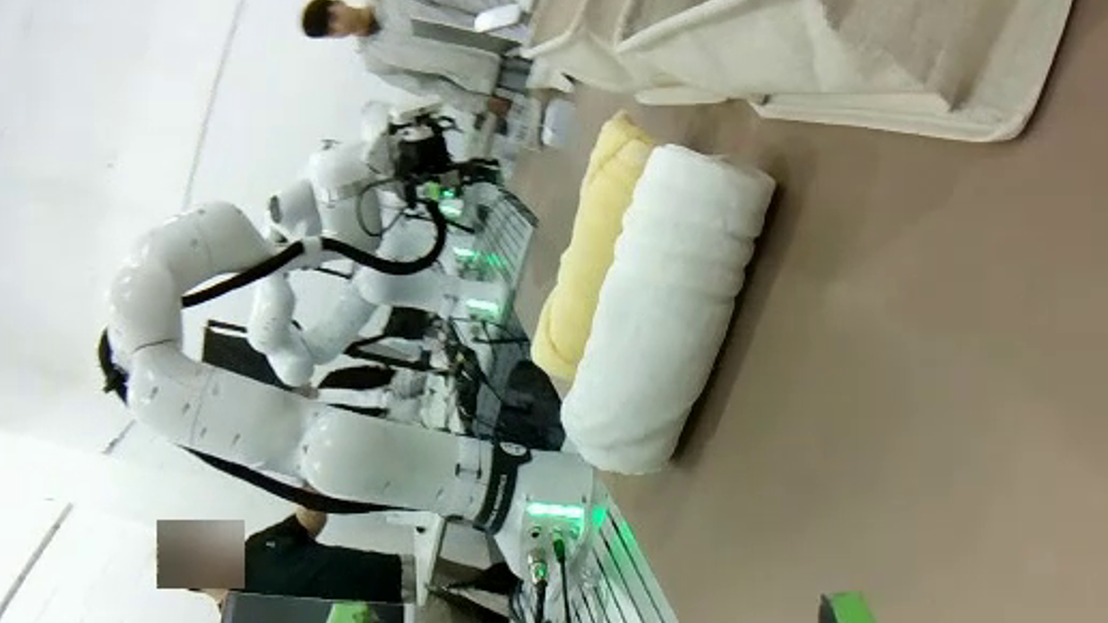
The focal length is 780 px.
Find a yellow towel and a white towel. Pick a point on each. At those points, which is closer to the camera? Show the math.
Yellow towel: at (621, 153), depth: about 59.0 cm
White towel: at (692, 220), depth: about 45.2 cm
Comparison: 45.2 < 59.0
Closer: white towel
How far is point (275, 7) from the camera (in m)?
3.933
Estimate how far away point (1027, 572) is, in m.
0.246
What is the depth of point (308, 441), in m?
0.918
